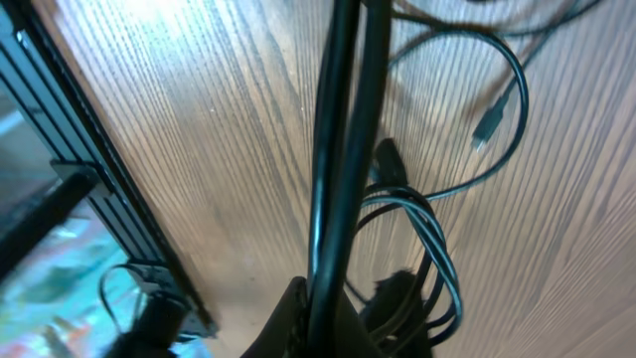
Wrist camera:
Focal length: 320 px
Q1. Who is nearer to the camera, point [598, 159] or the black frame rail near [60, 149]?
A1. point [598, 159]

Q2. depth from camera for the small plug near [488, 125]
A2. 26.1 cm

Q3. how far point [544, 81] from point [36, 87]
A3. 41.4 cm

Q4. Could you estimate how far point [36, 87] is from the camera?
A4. 28.1 cm

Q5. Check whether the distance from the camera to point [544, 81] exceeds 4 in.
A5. yes

